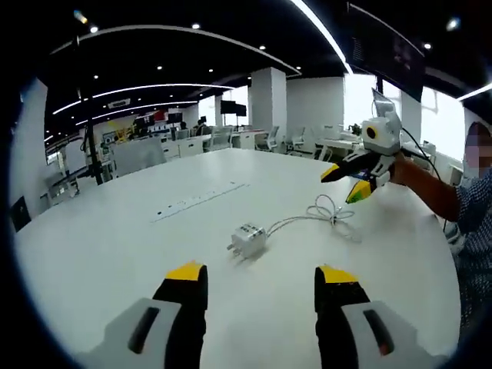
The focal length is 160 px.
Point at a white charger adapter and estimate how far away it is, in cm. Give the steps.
Position in the image: (248, 237)
Endpoints: (242, 256), (254, 224)
Size in pixels = sqrt((254 - 242)^2 + (256 - 224)^2) = 34 px
Real size ≈ 4.8 cm
Depth = focal length * real size / size in pixels = 160 * 4.8 / 34 = 22.6 cm
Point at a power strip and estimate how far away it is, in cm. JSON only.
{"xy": [170, 211], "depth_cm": 33.9}
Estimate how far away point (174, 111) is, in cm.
555.8
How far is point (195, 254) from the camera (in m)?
0.221
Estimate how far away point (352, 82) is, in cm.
326.5
